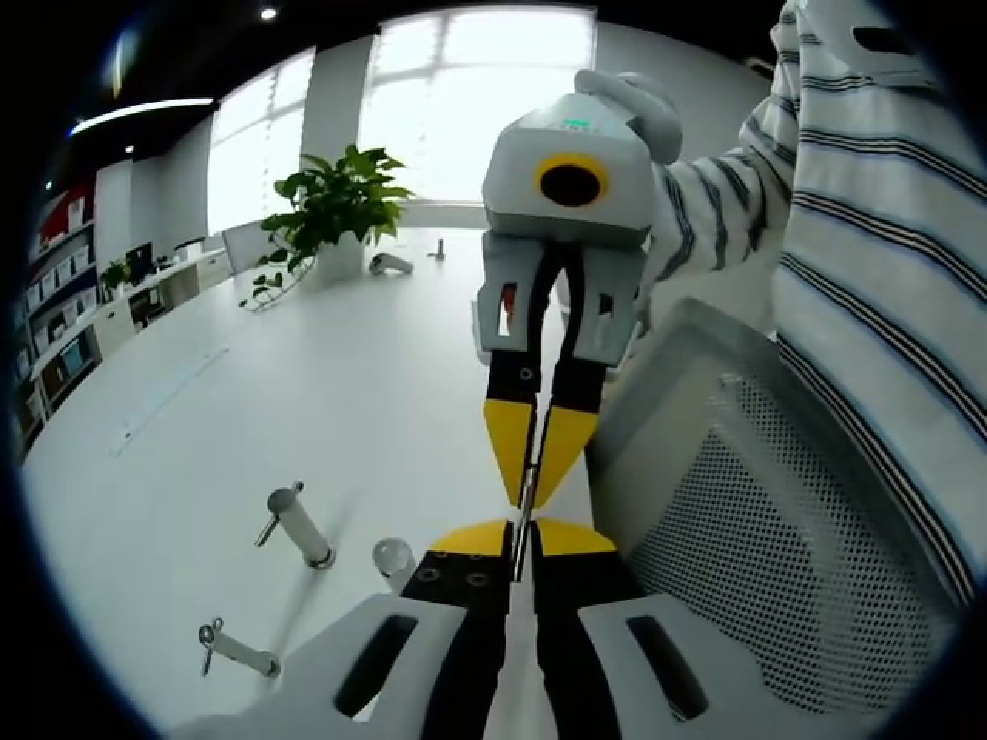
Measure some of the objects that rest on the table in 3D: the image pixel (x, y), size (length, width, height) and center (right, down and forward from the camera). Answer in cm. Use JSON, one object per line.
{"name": "silver metal cylinder", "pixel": [286, 504], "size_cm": [2.2, 1.6, 6.5], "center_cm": [-12.0, 10.1, 16.2]}

